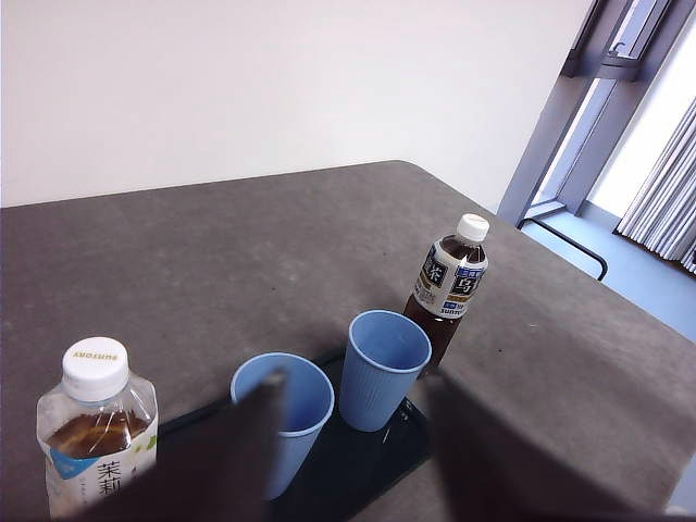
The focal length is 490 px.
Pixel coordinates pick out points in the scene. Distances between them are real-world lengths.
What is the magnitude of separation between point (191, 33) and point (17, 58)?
0.223m

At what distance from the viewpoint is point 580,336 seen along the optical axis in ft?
2.591

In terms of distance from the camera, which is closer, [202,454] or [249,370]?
[202,454]

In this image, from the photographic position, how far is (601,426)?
63.1cm

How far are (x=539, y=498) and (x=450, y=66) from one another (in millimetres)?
1202

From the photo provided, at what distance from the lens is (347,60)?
93.0cm

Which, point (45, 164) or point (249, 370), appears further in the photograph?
point (45, 164)

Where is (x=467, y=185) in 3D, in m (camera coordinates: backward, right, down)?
(-1.550, 0.348, -0.241)

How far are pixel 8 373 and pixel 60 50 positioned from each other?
39.3cm

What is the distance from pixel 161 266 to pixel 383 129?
0.640 metres

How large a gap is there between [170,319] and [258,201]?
33.8 cm

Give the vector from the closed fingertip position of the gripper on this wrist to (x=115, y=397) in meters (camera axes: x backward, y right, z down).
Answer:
(-0.145, -0.130, 0.043)

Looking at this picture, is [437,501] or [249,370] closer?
[249,370]

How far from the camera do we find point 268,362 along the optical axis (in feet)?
1.404

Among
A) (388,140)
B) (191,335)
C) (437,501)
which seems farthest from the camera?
(388,140)

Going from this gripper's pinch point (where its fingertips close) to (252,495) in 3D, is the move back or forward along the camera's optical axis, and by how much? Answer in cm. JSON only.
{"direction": "back", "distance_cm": 2.9}

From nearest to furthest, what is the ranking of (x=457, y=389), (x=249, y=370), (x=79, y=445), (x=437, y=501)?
(x=79, y=445) < (x=249, y=370) < (x=437, y=501) < (x=457, y=389)

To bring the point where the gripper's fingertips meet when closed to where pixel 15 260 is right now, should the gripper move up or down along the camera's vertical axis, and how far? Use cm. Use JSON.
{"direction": "up", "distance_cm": 3.2}

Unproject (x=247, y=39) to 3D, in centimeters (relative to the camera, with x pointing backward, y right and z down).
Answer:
(-76.9, -16.8, -34.5)

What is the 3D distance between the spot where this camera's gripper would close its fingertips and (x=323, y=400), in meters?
0.305

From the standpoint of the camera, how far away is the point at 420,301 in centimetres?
56.5

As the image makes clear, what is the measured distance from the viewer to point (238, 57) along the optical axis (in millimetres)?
776

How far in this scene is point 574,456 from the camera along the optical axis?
57.9cm

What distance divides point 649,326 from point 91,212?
93.0 cm

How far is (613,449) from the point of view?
0.604m

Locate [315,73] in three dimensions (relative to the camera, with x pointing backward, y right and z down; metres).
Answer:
(-0.899, -0.073, -0.343)

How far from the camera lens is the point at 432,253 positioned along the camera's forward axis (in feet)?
1.779
